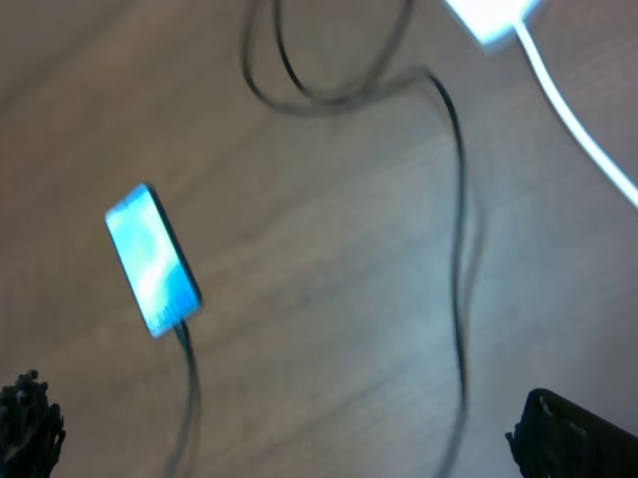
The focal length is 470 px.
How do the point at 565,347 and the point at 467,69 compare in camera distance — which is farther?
the point at 467,69

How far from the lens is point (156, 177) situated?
532mm

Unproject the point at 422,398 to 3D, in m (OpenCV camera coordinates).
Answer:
(0.086, 0.133, 0.394)

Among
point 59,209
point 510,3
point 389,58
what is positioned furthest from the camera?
point 59,209

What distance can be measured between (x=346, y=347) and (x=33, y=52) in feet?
1.848

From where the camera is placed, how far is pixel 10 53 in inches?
23.27

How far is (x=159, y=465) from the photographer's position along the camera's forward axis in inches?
19.09

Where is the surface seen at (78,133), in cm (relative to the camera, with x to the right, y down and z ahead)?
(-31.4, -13.8, 59.2)

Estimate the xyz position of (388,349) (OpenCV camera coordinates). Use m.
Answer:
(0.059, 0.096, 0.410)

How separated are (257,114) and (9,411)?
446 mm

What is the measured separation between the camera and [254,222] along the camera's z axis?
0.475 meters

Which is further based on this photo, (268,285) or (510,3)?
(268,285)

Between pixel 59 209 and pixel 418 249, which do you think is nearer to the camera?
pixel 418 249

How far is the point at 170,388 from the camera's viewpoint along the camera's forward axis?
0.490 m

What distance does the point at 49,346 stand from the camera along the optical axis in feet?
1.856

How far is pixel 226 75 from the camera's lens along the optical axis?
512 mm

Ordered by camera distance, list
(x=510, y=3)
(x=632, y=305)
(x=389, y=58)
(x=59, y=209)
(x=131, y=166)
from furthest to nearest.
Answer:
(x=59, y=209), (x=131, y=166), (x=389, y=58), (x=510, y=3), (x=632, y=305)

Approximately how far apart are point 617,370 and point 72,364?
1.816 feet

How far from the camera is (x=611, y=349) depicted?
1.146 ft

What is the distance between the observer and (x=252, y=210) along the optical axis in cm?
47.8

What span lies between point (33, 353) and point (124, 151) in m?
0.283

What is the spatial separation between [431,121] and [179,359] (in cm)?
34.7

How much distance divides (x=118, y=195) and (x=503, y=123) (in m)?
0.426
